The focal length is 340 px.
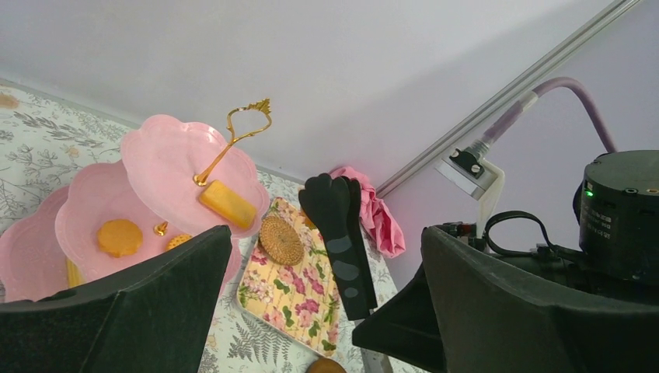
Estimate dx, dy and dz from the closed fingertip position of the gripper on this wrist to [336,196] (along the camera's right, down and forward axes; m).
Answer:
(0.006, -0.013, 0.127)

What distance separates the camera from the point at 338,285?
10.96 inches

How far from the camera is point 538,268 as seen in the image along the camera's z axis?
206mm

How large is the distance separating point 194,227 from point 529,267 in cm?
26.4

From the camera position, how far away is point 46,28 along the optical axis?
46.4 cm

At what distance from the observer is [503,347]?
0.08 meters

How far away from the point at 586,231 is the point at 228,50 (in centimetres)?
56.1

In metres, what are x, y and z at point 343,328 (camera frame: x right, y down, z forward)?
(0.025, 0.275, 0.664)

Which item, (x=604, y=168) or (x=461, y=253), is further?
(x=604, y=168)

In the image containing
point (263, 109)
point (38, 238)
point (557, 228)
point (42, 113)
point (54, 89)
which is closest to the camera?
point (263, 109)

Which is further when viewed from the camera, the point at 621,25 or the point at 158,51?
the point at 621,25

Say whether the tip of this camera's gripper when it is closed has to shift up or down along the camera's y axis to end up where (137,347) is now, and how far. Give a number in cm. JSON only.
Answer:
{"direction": "down", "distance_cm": 1.9}

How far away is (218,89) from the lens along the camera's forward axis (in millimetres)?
620

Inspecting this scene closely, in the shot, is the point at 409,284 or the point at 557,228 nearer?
the point at 409,284

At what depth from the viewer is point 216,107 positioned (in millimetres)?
649

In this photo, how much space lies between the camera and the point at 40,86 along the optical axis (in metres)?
0.52

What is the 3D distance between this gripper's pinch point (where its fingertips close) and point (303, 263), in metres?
0.56

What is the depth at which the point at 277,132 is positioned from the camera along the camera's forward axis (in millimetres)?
750

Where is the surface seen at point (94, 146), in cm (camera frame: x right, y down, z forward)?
(-37.2, -6.8, 51.9)

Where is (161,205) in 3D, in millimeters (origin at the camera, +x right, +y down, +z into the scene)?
(-147, 13, 287)

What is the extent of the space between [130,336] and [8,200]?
468 millimetres

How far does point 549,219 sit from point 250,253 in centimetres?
66.0

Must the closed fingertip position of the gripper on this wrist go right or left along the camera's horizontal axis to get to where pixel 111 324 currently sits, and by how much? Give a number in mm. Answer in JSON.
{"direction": "left", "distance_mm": 44}

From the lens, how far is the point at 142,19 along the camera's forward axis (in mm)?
490

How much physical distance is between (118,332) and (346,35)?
2.070ft

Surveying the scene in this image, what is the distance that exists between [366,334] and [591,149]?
0.75 meters

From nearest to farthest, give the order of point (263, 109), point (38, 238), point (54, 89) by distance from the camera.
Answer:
point (263, 109) < point (38, 238) < point (54, 89)
